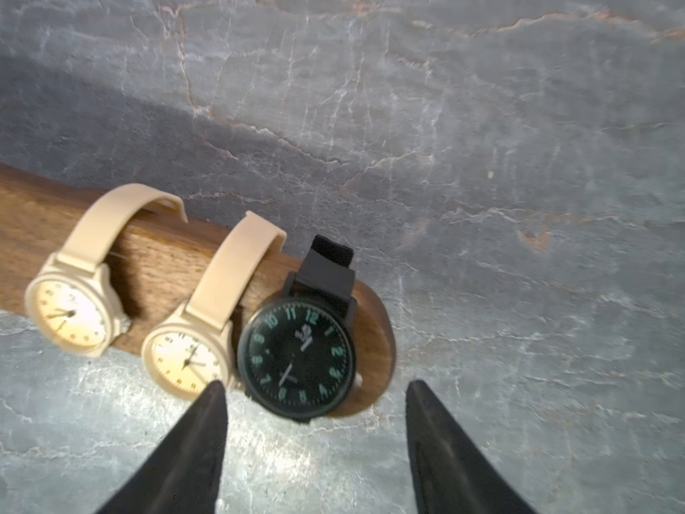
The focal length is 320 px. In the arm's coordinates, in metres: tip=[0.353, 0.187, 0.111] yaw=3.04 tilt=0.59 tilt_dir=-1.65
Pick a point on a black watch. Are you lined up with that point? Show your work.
Black watch: at (296, 351)
Where the gripper would land: (315, 392)
Gap right in the picture ~ -0.006 m
Gap up in the picture ~ 0.011 m
Picture right, in the arm's axes = (cos(yaw), sin(yaw)) = (cos(3.04), sin(3.04)) = (-0.995, 0.101)
Picture up, in the arm's axes = (-sin(yaw), cos(yaw)) = (-0.101, -0.995)
Move = gap right * picture right + gap up * picture up = -0.006 * (-0.995, 0.101) + 0.011 * (-0.101, -0.995) = (0.005, -0.012) m
New position = tip + move = (0.353, 0.187) + (0.005, -0.012) = (0.358, 0.175) m
Distance to move = sqrt(0.005**2 + (-0.012)**2) = 0.013 m
Lined up (within 0.02 m)? 0.013 < 0.02, so yes
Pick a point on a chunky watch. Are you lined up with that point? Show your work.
Chunky watch: at (73, 305)
Where the gripper would land: (315, 392)
Gap right in the picture ~ -0.083 m
Gap up in the picture ~ 0.024 m
Picture right, in the arm's axes = (cos(yaw), sin(yaw)) = (cos(3.04), sin(3.04)) = (-0.995, 0.101)
Picture up, in the arm's axes = (-sin(yaw), cos(yaw)) = (-0.101, -0.995)
Move = gap right * picture right + gap up * picture up = -0.083 * (-0.995, 0.101) + 0.024 * (-0.101, -0.995) = (0.080, -0.032) m
New position = tip + move = (0.353, 0.187) + (0.080, -0.032) = (0.433, 0.155) m
Distance to move = sqrt(0.080**2 + (-0.032)**2) = 0.086 m
Lined up (within 0.02 m)? 0.086 >= 0.02, so no
